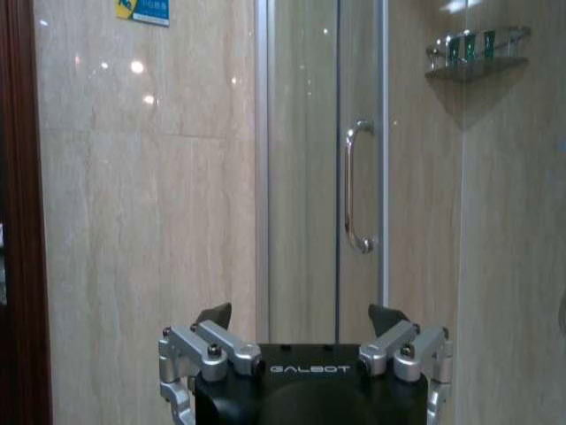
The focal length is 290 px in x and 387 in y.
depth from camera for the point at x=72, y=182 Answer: 26.1 inches.
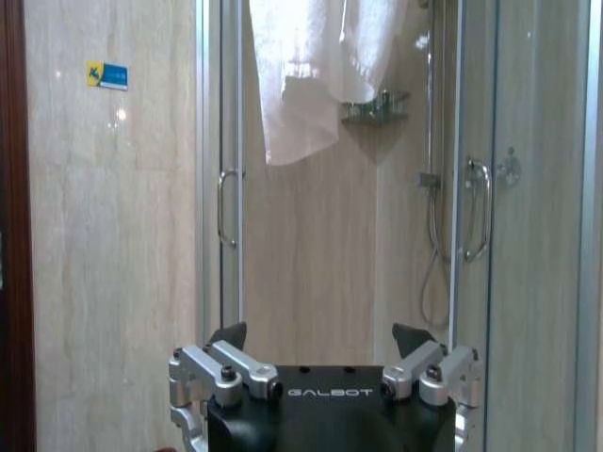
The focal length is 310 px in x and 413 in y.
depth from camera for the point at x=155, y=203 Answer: 43.6 inches.
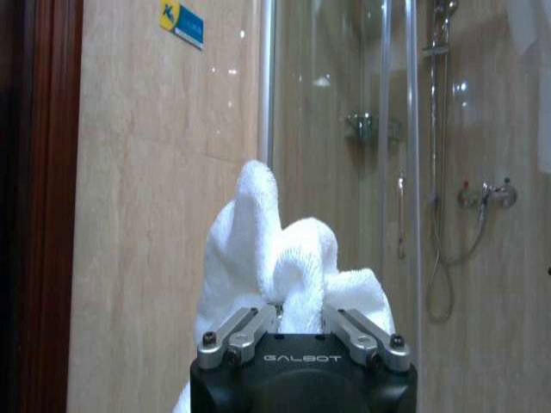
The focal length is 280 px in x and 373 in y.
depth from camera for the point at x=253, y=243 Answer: 7.9 inches.
